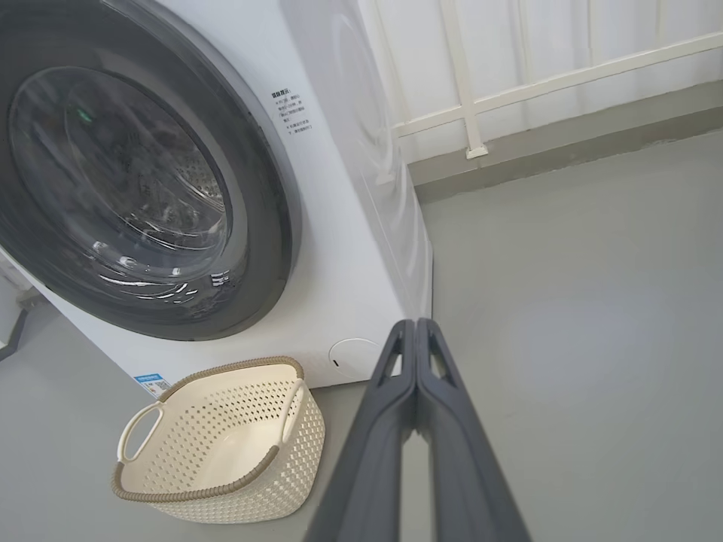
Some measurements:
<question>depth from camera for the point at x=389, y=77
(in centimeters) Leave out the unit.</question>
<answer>102.0</answer>
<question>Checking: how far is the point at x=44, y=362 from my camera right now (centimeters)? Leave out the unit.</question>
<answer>120.9</answer>
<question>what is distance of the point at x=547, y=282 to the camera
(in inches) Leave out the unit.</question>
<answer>26.6</answer>
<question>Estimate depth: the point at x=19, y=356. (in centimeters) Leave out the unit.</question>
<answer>133.2</answer>
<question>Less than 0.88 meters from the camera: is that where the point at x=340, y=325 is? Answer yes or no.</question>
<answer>Yes</answer>
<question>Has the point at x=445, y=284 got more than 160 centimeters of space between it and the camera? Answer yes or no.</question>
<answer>No</answer>
